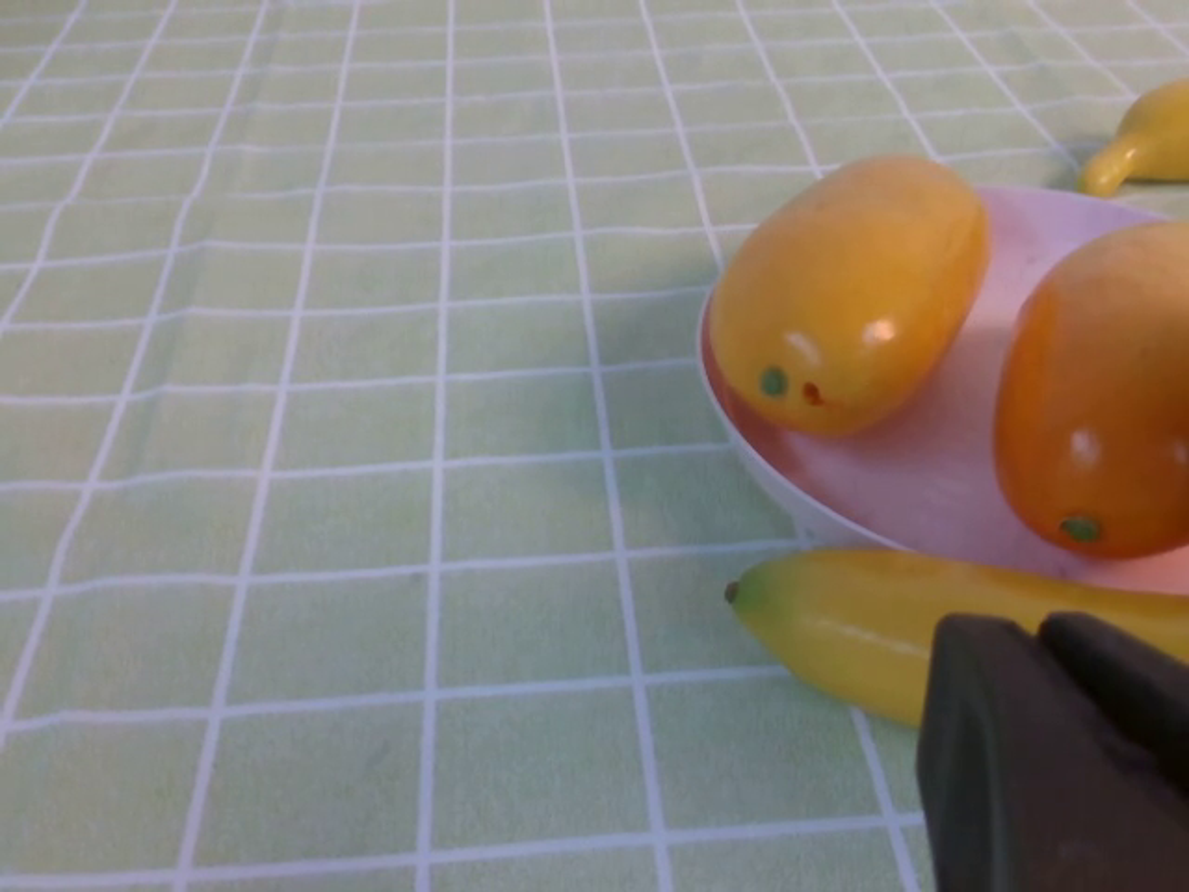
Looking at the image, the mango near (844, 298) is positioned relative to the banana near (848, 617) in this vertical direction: up.
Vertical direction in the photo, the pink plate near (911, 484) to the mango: up.
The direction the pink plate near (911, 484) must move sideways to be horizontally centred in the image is left.
